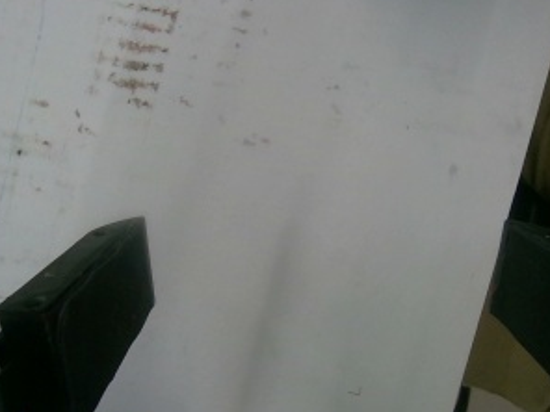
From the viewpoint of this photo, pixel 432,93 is 9.5 inches away.
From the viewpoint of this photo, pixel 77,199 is 9.7 inches away.
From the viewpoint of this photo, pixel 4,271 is 9.7 inches away.
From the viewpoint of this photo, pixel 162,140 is 9.6 inches away.
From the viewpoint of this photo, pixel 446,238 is 9.5 inches away.
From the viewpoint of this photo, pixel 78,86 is 9.6 inches away.
